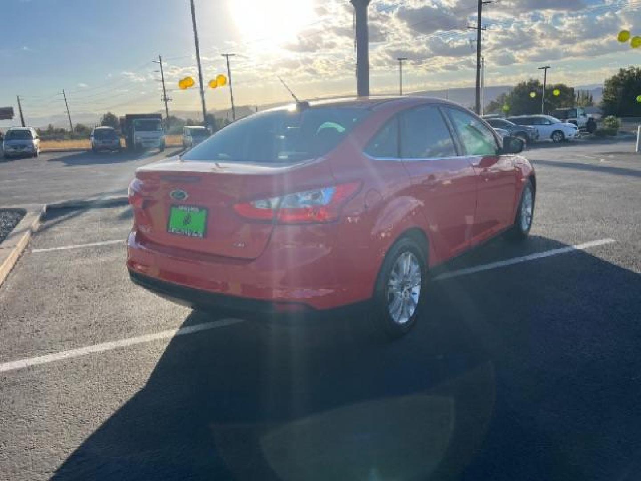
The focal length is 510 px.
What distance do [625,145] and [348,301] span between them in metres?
24.1

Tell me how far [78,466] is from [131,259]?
60.3 inches

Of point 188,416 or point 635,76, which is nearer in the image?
point 188,416

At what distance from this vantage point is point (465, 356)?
3389mm

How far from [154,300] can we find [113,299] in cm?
40

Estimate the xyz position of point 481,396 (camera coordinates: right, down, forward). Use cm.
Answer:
(92, 89, 290)

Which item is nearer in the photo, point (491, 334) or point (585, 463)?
point (585, 463)

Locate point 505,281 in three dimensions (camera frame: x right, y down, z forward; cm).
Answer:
(174, 38, 481)

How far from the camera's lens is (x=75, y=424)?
109 inches

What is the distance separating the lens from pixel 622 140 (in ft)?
88.4

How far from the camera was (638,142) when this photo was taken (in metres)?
19.0

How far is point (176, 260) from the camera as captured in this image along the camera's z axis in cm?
326

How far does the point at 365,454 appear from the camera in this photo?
2.46m

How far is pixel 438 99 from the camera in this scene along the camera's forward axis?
14.7 ft

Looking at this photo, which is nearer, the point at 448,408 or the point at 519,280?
the point at 448,408

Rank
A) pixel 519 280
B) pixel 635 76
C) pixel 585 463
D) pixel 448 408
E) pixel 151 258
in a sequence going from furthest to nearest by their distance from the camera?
pixel 635 76
pixel 519 280
pixel 151 258
pixel 448 408
pixel 585 463

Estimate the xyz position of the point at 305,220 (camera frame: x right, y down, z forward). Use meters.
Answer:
(-0.08, -0.11, 2.90)

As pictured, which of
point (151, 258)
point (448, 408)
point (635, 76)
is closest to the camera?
point (448, 408)

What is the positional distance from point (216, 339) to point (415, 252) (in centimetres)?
160

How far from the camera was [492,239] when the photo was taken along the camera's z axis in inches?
204

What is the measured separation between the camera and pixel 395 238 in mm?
3402

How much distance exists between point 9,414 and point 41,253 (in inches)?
156

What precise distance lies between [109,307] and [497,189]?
377cm
